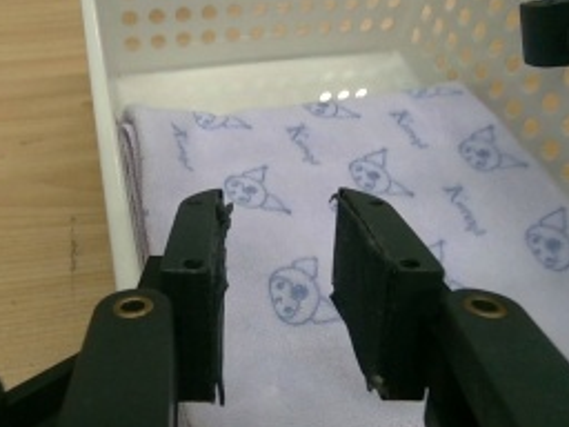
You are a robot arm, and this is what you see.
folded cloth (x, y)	(383,183)
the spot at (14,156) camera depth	0.234 m
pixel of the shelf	not visible
